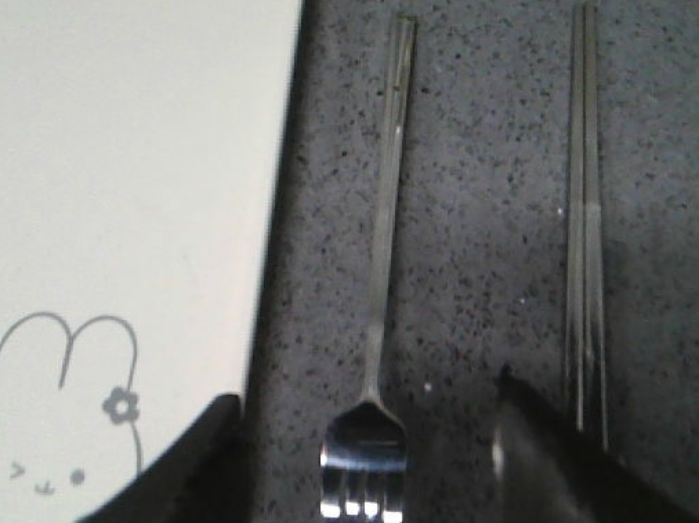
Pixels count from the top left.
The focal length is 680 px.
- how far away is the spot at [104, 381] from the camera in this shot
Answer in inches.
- 9 inches from the camera.
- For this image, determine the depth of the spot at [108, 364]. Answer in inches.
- I'd estimate 9 inches.
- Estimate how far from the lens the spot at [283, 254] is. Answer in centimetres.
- Maybe 23 centimetres.
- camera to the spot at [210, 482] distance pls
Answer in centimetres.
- 9 centimetres, roughly.
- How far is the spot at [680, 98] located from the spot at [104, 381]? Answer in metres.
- About 0.21 metres.
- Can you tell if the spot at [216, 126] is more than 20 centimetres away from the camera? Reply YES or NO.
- YES
